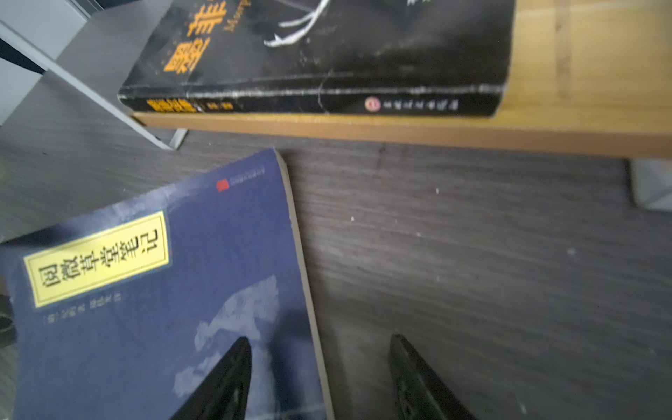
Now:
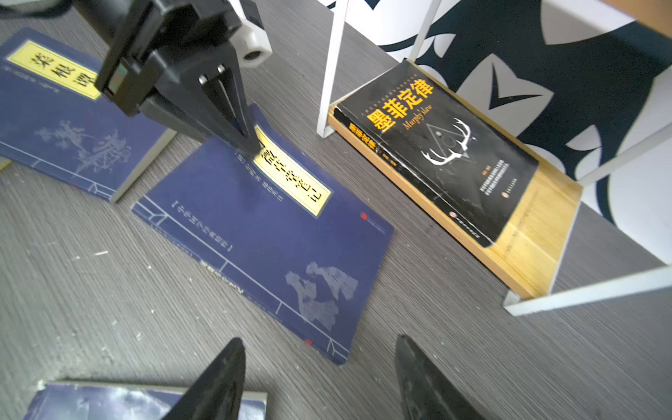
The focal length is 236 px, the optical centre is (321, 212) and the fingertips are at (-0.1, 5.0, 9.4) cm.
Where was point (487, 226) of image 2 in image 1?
[463, 63]
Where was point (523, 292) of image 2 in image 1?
[668, 142]
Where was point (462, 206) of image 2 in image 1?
[380, 69]
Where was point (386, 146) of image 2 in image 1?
[202, 89]
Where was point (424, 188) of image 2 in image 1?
[293, 101]
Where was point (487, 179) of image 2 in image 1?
out of view
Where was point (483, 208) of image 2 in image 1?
[432, 34]
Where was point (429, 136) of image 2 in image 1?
[272, 5]
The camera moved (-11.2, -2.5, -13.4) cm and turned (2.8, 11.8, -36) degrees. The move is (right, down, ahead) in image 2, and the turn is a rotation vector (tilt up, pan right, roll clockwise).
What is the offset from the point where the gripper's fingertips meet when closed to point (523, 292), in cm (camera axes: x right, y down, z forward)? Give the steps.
In image 1: (668, 142)
Lens distortion: small, but non-square pixels can throw off triangulation
Depth by eye ≈ 22.4 cm
Right of the camera ≈ 19.3 cm
Down from the camera ≈ 7.2 cm
From the fingertips = (right, down, depth) − fingertips = (19.3, 7.2, 22.4) − (-0.1, 5.0, 9.4) = (19.4, 2.2, 13.0) cm
Is that point where the fingertips would close? no
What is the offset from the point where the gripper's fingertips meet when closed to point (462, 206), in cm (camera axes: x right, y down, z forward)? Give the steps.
In image 1: (380, 69)
Lens distortion: small
With the camera's turn undone = (380, 69) rotated by (-2.8, -11.8, 36) degrees = (395, 134)
Shift in y = 134 − 206 = -72 px
Pixels from centre = 134 − 212 = -78 px
Depth = (focal length × move down − pixels from centre × move ahead) / shift = (236 × (-2.5) − (-78) × (-13.4)) / (-72) = (-590 − 1045.2) / (-72) = -1635.2 / (-72) = 22.7 cm
Right of the camera = (x − centre x) × depth / focal length = (462 − 321) × 22.7 / 236 = 13.6 cm
Down from the camera = (y − centre y) × depth / focal length = (206 − 212) × 22.7 / 236 = -0.6 cm
From the fingertips = (right, down, depth) − fingertips = (13.6, -0.6, 22.7) − (-0.1, 5.0, 9.4) = (13.7, -5.6, 13.3) cm
Is that point where the fingertips would close? no
